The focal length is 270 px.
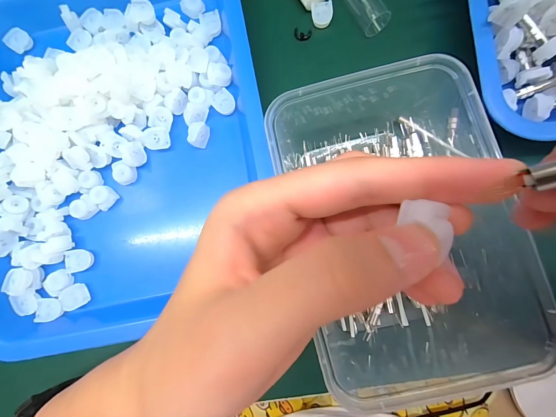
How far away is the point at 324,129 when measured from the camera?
210 mm

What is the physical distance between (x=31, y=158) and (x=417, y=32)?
0.318 metres

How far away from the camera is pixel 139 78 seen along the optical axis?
200mm

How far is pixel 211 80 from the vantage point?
0.209 m

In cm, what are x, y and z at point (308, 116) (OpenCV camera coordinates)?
(2.4, -7.1, 21.0)

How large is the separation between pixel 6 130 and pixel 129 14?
0.429ft

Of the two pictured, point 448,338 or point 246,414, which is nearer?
point 448,338

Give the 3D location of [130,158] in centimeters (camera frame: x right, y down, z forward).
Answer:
(-11.3, -3.8, 20.6)

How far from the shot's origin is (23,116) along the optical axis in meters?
0.204

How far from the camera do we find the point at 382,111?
0.673 ft

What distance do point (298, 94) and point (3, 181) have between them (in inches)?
8.98

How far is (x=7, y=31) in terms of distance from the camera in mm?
230

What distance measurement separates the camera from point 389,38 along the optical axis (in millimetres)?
223

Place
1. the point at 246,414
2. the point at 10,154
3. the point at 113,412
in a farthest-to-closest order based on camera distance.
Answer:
the point at 246,414
the point at 10,154
the point at 113,412

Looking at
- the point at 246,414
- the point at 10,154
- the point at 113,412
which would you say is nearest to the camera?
the point at 113,412

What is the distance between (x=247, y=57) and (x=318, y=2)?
0.085 meters

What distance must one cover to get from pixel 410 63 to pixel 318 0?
0.118 meters

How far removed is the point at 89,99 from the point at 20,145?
6.5 centimetres

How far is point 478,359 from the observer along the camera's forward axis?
18.6cm

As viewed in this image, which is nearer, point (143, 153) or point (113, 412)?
point (113, 412)

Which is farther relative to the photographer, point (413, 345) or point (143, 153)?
point (143, 153)

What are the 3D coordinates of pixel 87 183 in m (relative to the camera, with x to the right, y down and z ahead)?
(-0.148, -0.019, 0.210)

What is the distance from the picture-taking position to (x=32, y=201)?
8.27 inches
